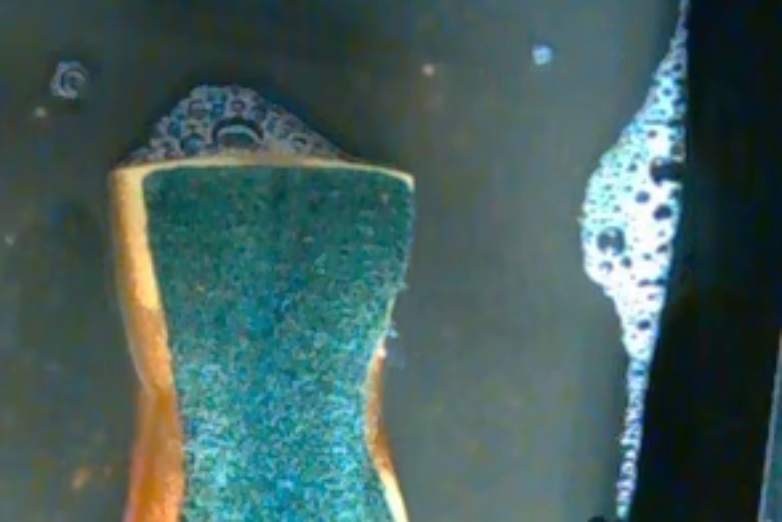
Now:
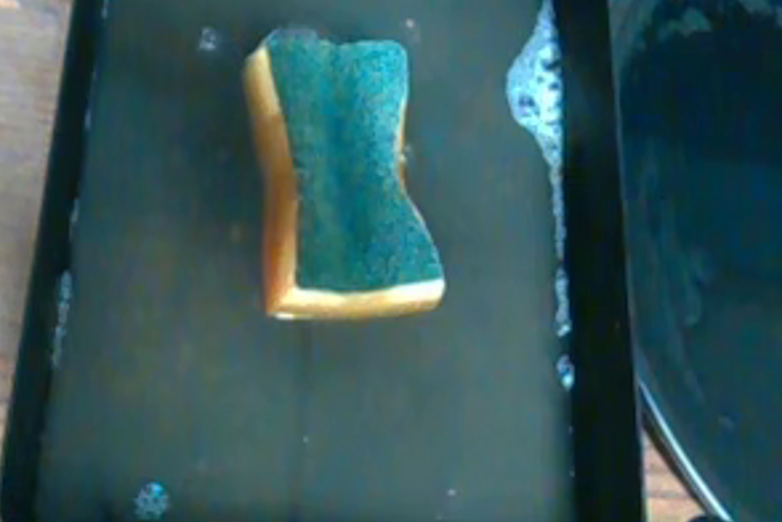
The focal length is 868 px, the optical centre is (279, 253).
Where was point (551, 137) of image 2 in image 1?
[643, 306]
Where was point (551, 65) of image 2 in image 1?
[666, 170]
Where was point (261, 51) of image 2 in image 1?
[137, 177]
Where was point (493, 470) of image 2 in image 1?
out of view
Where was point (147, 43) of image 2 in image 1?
out of view
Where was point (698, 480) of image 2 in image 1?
out of view
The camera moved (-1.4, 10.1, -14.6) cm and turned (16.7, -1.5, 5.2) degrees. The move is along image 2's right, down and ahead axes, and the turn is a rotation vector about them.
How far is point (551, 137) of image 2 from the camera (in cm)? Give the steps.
Match in image 1: (643, 306)
Lens distortion: small
Without the rotation = (643, 306) rotated by (-16.7, 1.5, -5.2) degrees = (708, 536)
Parallax in y = 536 − 137 = 399 px
Pixels from centre = 536 − 253 = 283 px
Depth = (focal length × move down − pixels from centre × move ahead) / parallax = (868 × 10.1 − 283 × (-14.6)) / 399 = (8766.8 − (-4131.8)) / 399 = 12898.6 / 399 = 32.3 cm
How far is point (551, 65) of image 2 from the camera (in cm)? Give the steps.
Match in image 1: (666, 170)
Lens distortion: small
Without the rotation = (666, 170) rotated by (-16.7, 1.5, -5.2) degrees = (700, 389)
Parallax in y = 389 − 65 = 324 px
Pixels from centre = 389 − 253 = 136 px
Depth = (focal length × move down − pixels from centre × move ahead) / parallax = (868 × 10.1 − 136 × (-14.6)) / 324 = (8766.8 − (-1985.6)) / 324 = 10752.4 / 324 = 33.2 cm
